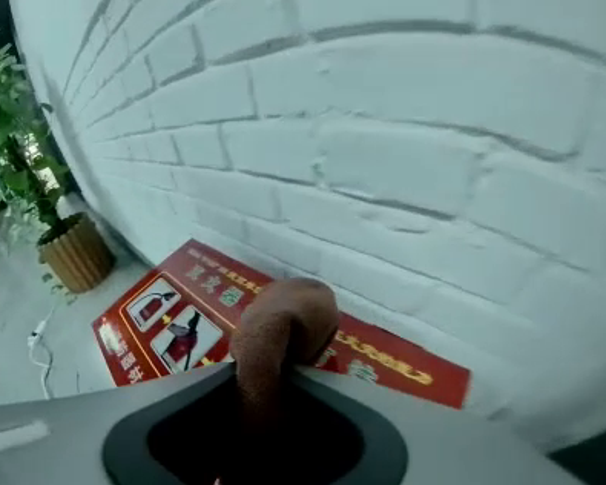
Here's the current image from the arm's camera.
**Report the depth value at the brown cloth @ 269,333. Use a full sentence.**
The brown cloth @ 269,333 is at a depth of 3.8 in.

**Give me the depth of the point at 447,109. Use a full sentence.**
The distance from the camera to the point at 447,109 comes out to 4.7 in.

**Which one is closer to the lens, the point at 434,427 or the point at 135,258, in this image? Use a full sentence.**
When the point at 434,427 and the point at 135,258 are compared by distance to the camera, the closer is the point at 434,427.

